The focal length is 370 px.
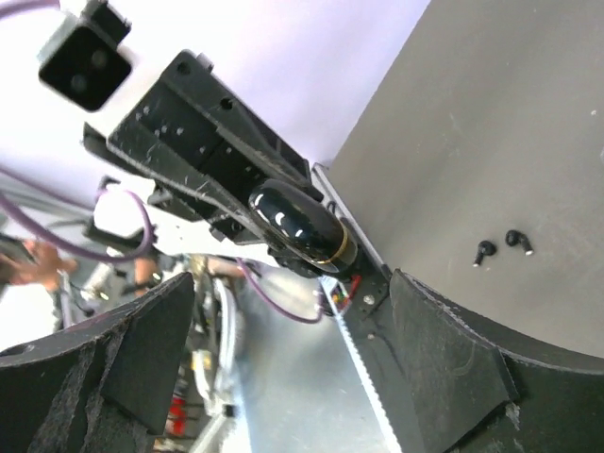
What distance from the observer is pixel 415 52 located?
64.3cm

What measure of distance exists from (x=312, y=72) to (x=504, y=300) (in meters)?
0.544

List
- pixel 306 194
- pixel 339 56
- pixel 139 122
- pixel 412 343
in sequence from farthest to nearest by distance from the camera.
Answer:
pixel 339 56 → pixel 139 122 → pixel 306 194 → pixel 412 343

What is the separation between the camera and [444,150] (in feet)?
1.698

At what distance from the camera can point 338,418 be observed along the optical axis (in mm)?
534

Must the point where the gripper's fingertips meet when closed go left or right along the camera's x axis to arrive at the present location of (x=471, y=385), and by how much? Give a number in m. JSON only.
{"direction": "right", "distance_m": 0.042}

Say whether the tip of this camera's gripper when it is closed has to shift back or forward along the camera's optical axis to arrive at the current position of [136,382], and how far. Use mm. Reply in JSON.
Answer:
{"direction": "back", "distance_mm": 56}

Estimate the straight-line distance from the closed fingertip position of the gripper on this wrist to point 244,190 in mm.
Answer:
111

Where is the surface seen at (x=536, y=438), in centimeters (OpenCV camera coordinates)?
(4.1, 3.6, 6.4)

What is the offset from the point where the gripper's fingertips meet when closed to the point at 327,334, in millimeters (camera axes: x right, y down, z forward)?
(47, 155, 467)

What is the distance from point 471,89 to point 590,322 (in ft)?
1.104

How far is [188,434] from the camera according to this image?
3300 millimetres

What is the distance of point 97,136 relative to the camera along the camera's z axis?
0.275 m

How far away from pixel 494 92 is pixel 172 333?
502mm

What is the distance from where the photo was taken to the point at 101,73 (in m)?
0.214

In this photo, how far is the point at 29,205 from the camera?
0.731 m

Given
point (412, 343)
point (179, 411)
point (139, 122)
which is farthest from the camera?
point (179, 411)

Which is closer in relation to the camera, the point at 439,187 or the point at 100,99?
the point at 100,99

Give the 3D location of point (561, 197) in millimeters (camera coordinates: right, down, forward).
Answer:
(258, -32, 364)

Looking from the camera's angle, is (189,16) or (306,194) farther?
(189,16)

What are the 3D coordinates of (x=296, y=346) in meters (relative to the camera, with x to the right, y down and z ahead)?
(-0.009, 0.217, 0.685)

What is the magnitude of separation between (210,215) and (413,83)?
515mm

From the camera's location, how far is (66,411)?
6.5cm

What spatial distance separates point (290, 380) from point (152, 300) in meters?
0.618

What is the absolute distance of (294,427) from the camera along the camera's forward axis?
0.615 meters

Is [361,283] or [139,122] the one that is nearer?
[139,122]
